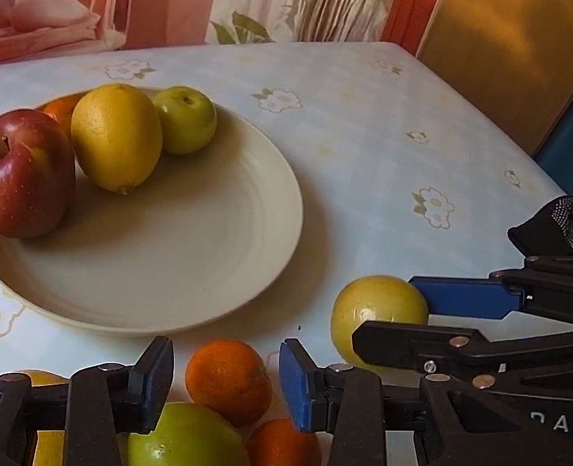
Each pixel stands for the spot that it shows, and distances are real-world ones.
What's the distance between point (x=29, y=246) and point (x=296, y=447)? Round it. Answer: 17 centimeters
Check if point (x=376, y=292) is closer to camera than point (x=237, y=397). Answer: no
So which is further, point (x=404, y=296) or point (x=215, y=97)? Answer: point (x=215, y=97)
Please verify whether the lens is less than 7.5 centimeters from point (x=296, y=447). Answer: no
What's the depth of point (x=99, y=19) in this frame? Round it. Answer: 45 centimeters
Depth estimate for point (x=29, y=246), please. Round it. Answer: 22 centimeters
